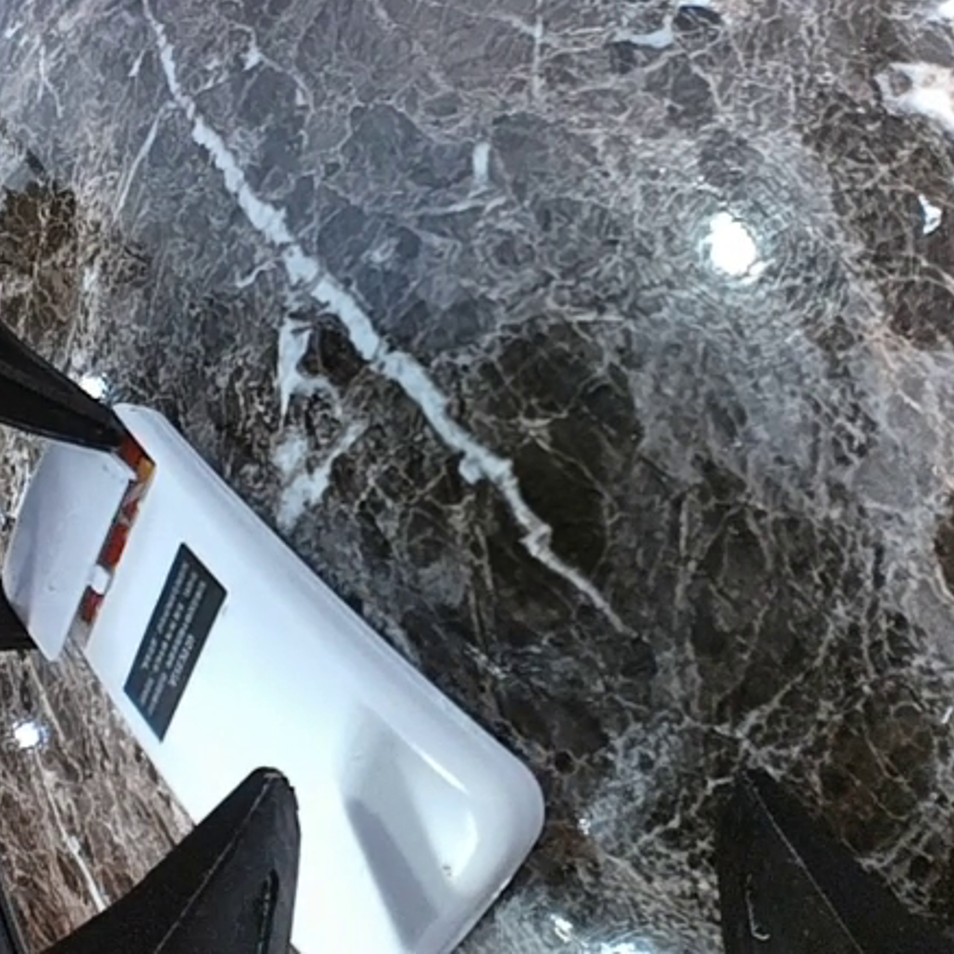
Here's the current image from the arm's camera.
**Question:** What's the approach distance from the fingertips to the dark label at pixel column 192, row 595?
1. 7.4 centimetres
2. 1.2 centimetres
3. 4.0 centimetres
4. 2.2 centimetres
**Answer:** 3.

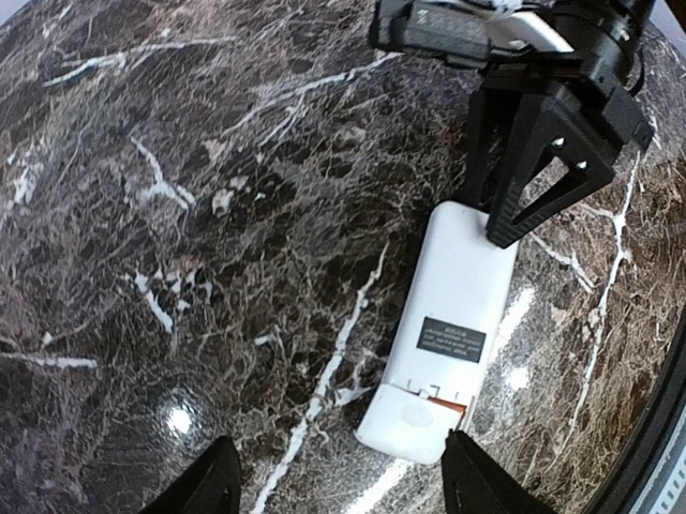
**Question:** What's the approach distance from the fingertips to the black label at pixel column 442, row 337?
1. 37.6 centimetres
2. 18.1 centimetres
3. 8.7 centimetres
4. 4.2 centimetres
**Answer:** 3.

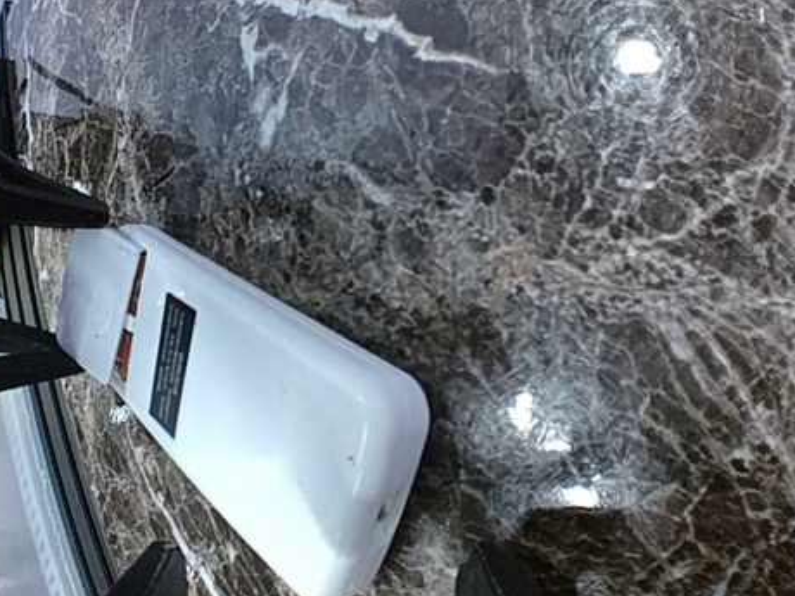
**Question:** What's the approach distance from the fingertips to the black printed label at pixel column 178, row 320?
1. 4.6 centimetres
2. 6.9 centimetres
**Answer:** 2.

